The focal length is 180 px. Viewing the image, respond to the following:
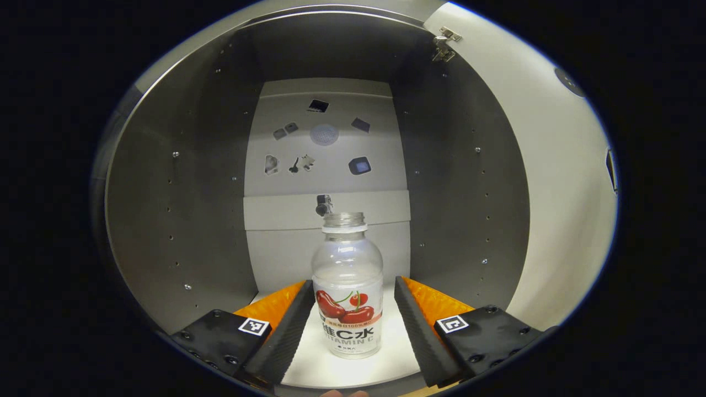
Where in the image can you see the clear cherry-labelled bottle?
(347, 286)

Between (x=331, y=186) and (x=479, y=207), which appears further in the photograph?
(x=331, y=186)

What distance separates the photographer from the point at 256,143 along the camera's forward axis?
13.54 inches

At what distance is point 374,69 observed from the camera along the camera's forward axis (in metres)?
0.363

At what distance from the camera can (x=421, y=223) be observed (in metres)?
0.326

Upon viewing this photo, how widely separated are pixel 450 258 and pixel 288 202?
318mm

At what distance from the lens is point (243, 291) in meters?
0.249

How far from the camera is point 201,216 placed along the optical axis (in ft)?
0.574

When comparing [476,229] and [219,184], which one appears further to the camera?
[219,184]

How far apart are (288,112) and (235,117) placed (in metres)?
0.143

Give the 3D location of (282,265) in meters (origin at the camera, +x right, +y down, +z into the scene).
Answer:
(-0.141, 0.154, 0.322)

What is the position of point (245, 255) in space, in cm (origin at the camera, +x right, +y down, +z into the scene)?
(-21.5, 12.9, 29.7)

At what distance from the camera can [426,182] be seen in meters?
0.303

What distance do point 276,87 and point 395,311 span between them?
0.646 m

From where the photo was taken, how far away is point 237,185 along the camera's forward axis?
0.988ft

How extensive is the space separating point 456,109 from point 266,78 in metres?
0.493

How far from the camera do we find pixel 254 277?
12.31 inches

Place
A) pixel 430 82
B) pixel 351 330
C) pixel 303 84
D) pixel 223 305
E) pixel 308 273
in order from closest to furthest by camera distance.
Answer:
pixel 351 330 → pixel 223 305 → pixel 430 82 → pixel 308 273 → pixel 303 84
